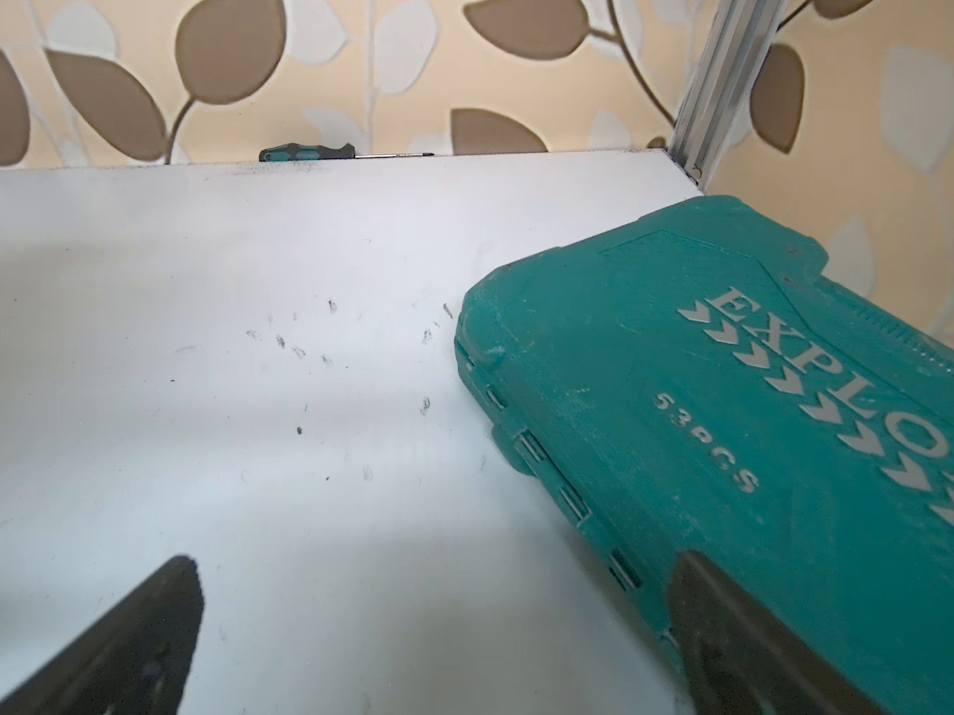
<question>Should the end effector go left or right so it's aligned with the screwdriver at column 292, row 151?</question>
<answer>Left</answer>
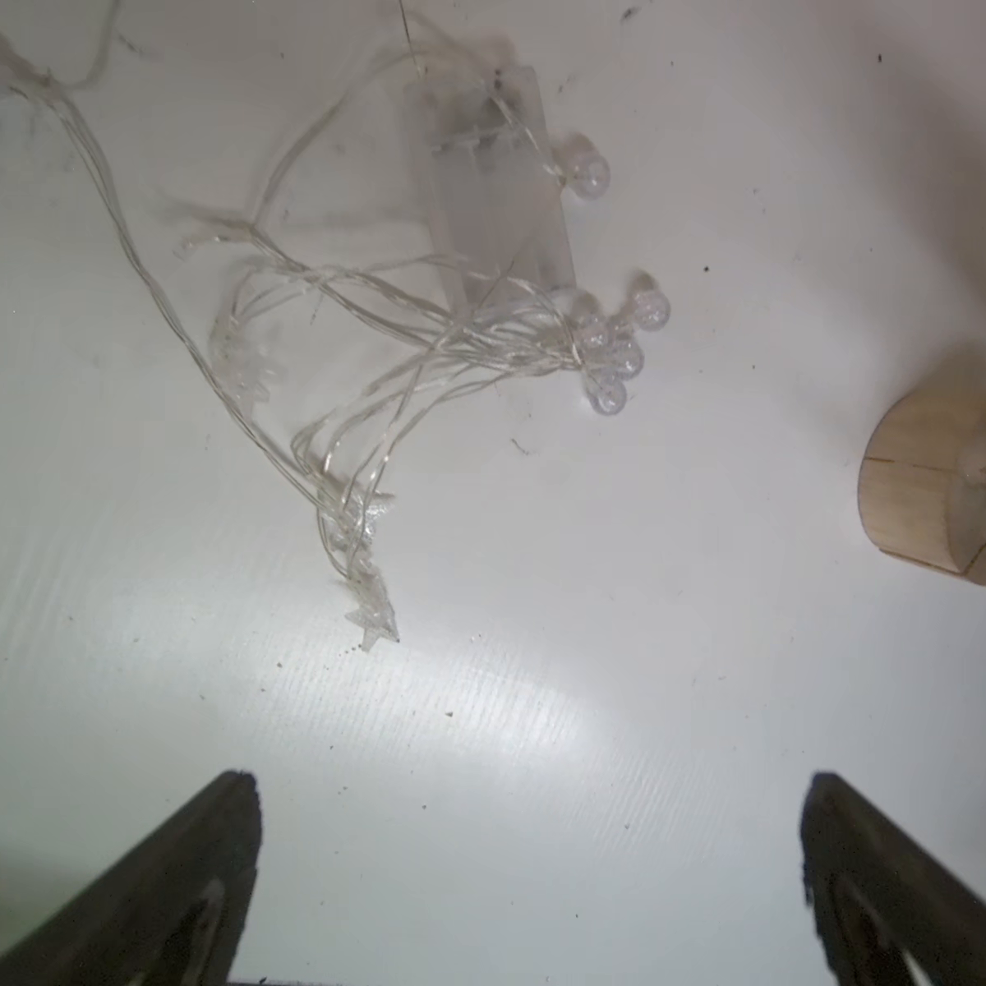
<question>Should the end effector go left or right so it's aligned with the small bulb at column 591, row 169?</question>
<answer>Right</answer>
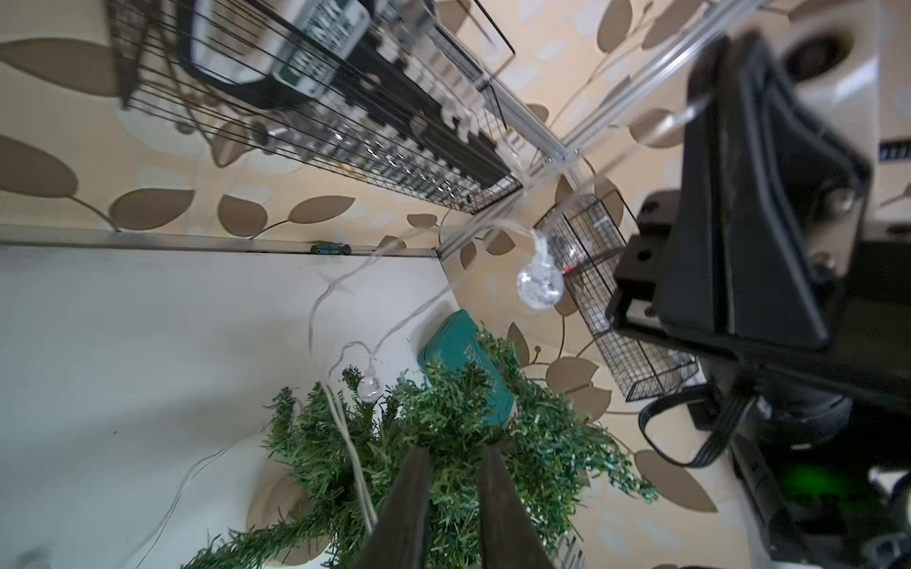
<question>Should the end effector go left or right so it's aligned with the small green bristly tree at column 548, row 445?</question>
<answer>Right</answer>
